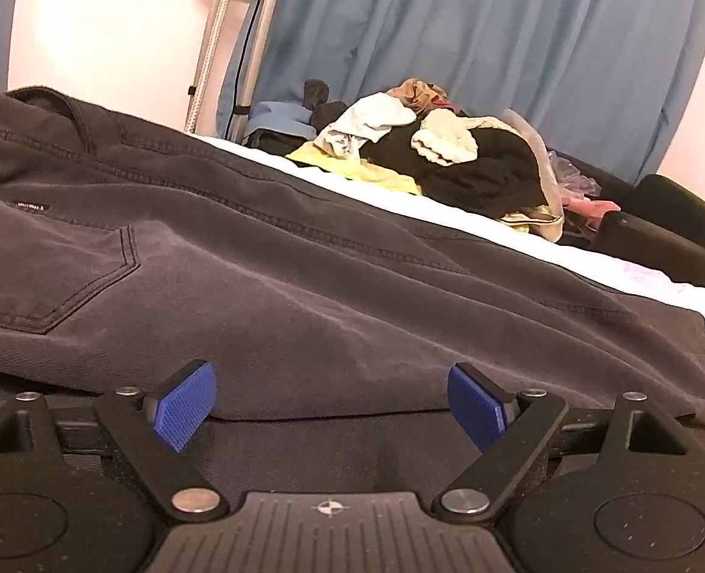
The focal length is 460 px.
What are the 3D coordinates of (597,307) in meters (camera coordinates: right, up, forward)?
(0.255, -0.024, 0.429)

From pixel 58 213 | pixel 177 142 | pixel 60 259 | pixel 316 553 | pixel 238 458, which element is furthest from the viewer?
pixel 177 142

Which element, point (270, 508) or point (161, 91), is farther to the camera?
point (161, 91)

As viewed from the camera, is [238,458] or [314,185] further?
[314,185]

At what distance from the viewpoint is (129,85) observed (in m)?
1.325

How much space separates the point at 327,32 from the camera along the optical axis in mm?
1274

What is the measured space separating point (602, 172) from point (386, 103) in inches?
39.09

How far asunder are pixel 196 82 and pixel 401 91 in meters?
0.595

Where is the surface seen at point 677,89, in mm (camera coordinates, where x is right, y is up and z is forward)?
(1380, 796, 1438)

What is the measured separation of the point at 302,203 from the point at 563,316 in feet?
0.862

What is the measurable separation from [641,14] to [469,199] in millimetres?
1187

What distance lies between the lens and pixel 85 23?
1.188m

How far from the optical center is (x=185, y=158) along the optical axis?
348 mm

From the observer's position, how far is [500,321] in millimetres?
322

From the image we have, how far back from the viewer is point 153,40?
1256mm

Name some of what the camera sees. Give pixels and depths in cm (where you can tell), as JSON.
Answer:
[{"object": "black armchair", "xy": [666, 229]}, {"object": "garment steamer stand", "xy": [259, 42], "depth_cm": 100.0}, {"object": "white bed", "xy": [660, 287], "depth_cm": 60.7}]

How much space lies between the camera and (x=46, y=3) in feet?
3.676

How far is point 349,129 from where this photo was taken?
1094 mm
